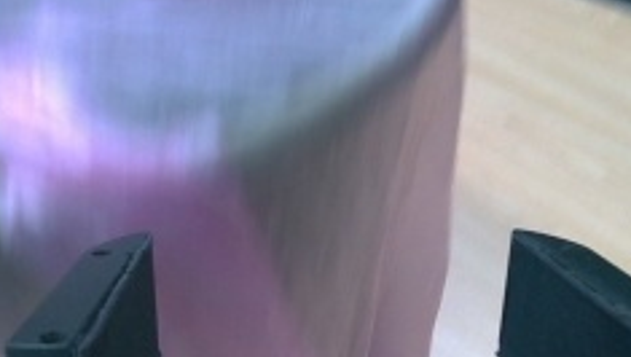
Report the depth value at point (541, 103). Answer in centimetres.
42.7 cm
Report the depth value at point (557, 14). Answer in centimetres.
50.8 cm
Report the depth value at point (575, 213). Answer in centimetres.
35.2 cm
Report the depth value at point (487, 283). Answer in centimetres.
31.9 cm
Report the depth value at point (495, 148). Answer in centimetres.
39.5 cm
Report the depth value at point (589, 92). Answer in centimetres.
43.2 cm
